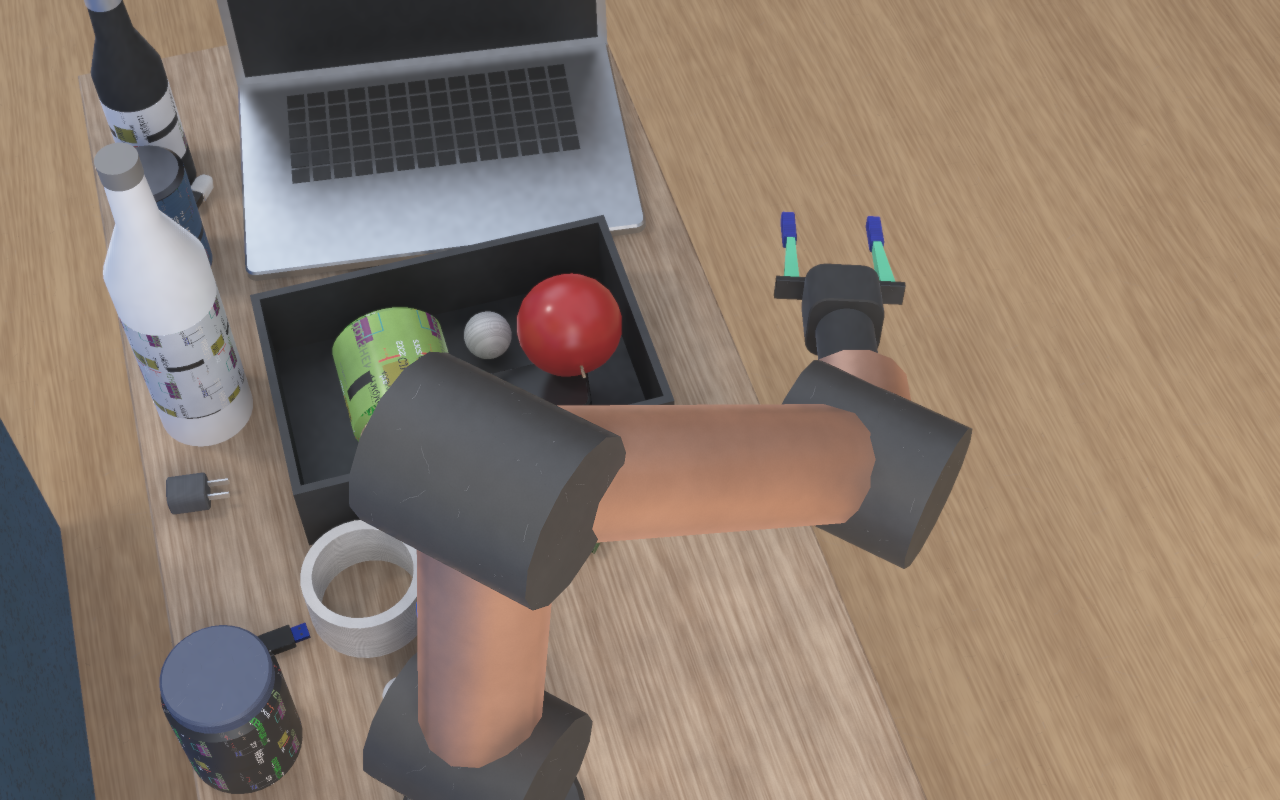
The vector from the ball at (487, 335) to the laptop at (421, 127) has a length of 0.3 meters.
